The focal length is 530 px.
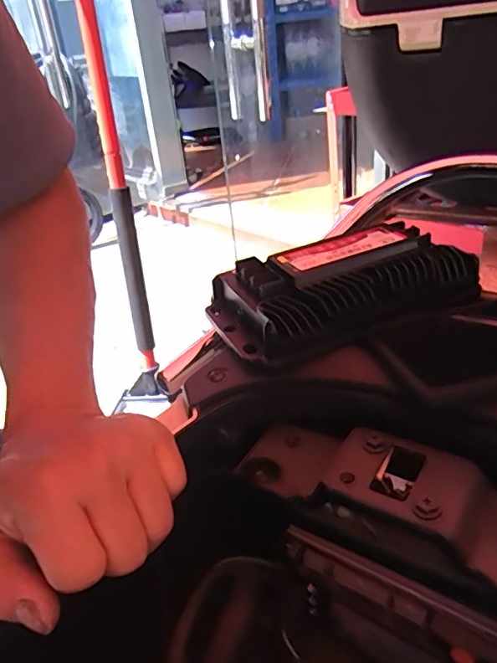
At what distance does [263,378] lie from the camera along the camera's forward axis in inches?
12.30

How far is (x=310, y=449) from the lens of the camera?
1.045 feet

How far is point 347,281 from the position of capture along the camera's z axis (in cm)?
32.3

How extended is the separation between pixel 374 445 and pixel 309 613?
15.9 centimetres

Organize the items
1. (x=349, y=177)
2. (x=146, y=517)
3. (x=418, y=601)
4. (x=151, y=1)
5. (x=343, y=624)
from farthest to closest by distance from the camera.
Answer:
(x=151, y=1) > (x=349, y=177) > (x=343, y=624) > (x=418, y=601) > (x=146, y=517)

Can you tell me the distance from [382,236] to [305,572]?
0.225 metres

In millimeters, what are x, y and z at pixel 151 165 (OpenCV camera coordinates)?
(-508, -874, 2795)

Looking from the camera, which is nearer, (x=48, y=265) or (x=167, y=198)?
(x=48, y=265)

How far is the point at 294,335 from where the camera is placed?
308 mm

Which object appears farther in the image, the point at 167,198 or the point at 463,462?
the point at 167,198

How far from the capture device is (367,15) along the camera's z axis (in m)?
0.394

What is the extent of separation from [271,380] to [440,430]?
96mm

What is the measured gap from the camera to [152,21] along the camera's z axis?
8.312ft

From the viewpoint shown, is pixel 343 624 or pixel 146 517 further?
pixel 343 624

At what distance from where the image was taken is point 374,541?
0.294 metres

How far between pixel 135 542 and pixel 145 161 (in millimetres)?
2789

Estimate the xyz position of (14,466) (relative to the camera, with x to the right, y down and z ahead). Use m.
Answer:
(-0.111, 0.064, 0.251)

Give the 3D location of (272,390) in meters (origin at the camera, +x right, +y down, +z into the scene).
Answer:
(0.014, 0.035, 0.316)

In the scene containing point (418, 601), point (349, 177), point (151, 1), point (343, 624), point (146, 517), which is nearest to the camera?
point (146, 517)

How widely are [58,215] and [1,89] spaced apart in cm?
9.0

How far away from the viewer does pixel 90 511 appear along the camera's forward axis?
232mm

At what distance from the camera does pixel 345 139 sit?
143.7 cm

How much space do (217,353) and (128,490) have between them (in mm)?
166
